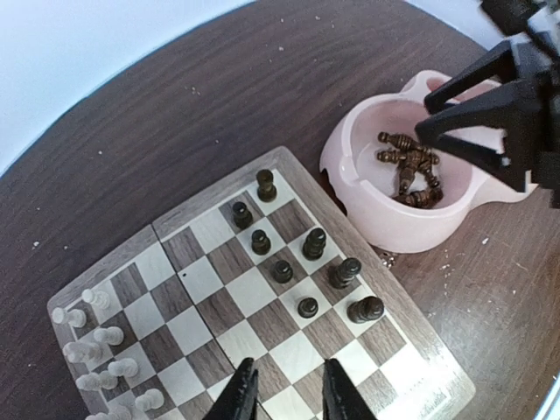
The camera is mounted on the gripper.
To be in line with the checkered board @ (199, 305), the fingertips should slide 7.2cm left.
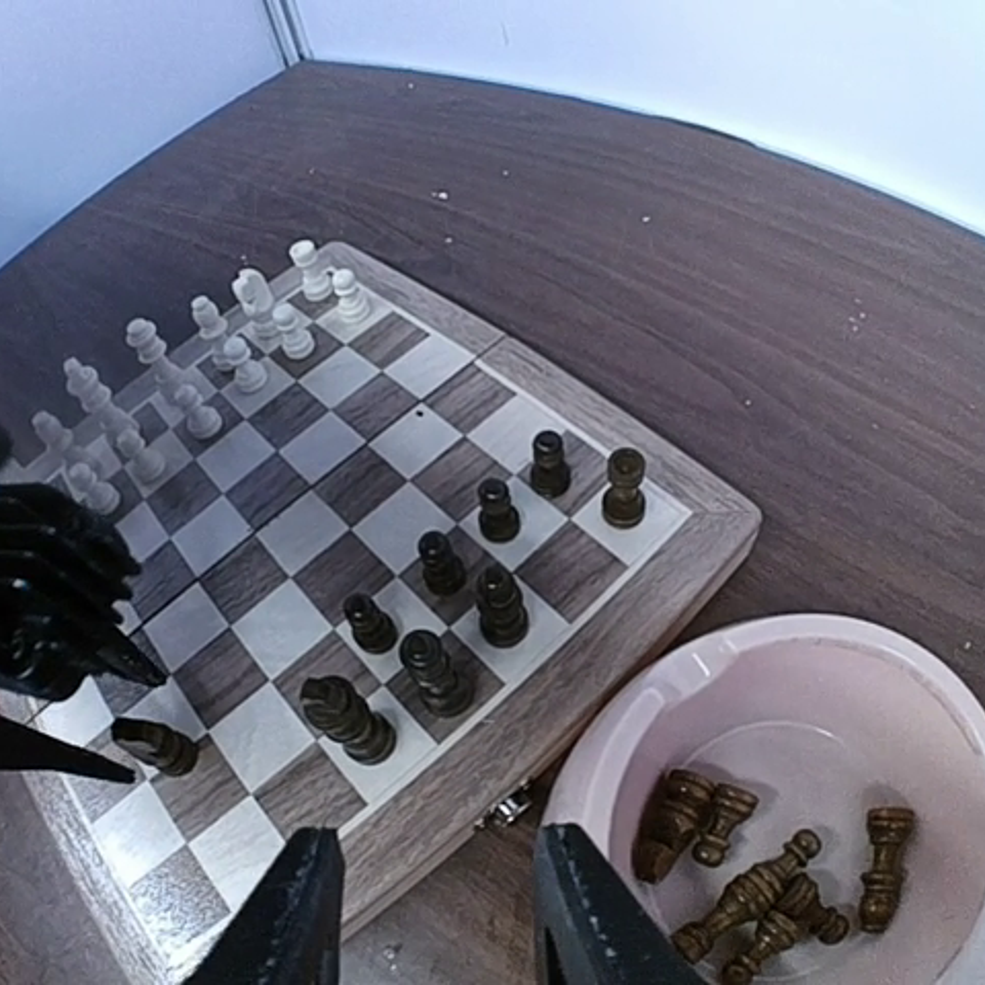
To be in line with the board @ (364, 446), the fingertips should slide 2.9cm left.
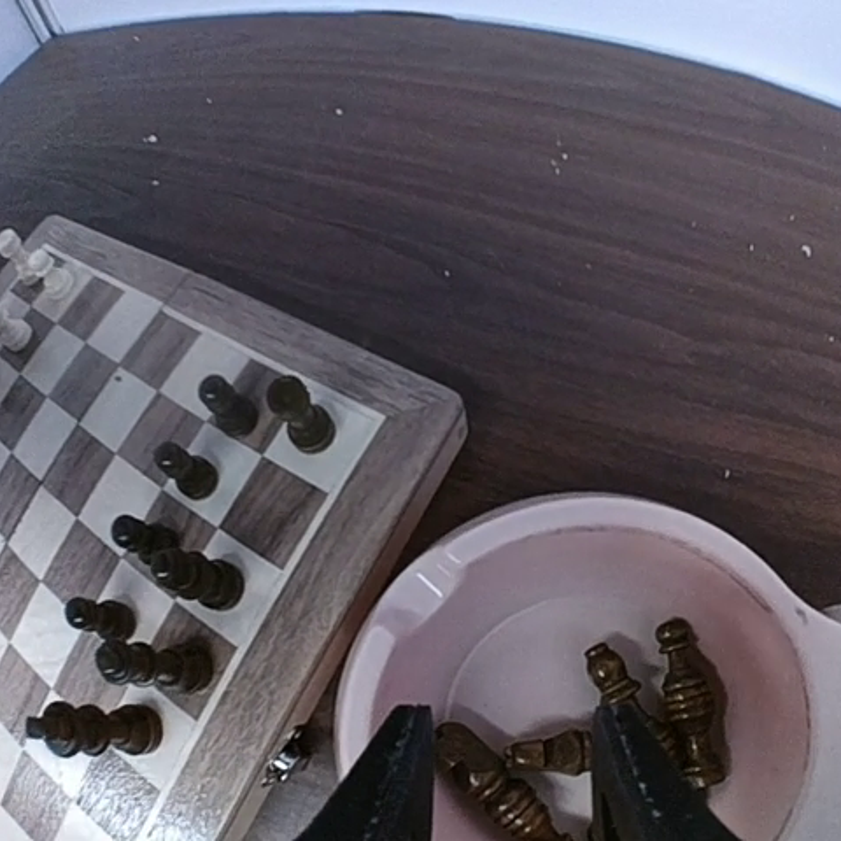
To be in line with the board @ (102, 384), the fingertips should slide 17.3cm left.
